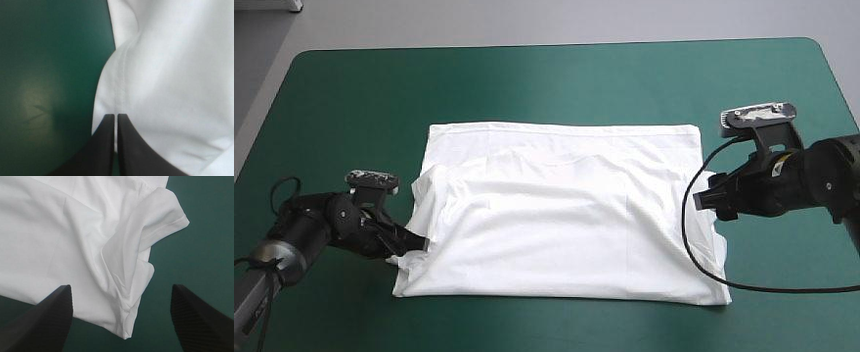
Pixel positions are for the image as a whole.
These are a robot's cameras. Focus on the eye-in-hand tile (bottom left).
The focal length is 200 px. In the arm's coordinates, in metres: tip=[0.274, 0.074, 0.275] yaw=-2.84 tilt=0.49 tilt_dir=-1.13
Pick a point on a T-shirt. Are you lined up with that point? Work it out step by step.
T-shirt: at (158, 220)
Spot straight below the gripper: (126, 284)
Error right in the image ≈ 0.046 m
Error up in the image ≈ 0.096 m
Image right, in the arm's axes = (cos(yaw), sin(yaw)) = (cos(-2.84), sin(-2.84)) = (-0.955, -0.297)
Image up, in the arm's axes = (-sin(yaw), cos(yaw)) = (0.297, -0.955)
Move = error right × image right + error up × image up = 0.046 × (-0.955, -0.297) + 0.096 × (0.297, -0.955) = (-0.015, -0.105) m
Goal = tip + move = (0.274, 0.074) + (-0.015, -0.105) = (0.259, -0.031) m
Distance to move = √((-0.015)² + (-0.105)²) = 0.106 m
Lined up (within 0.02 m)? 0.106 ≥ 0.02, so no
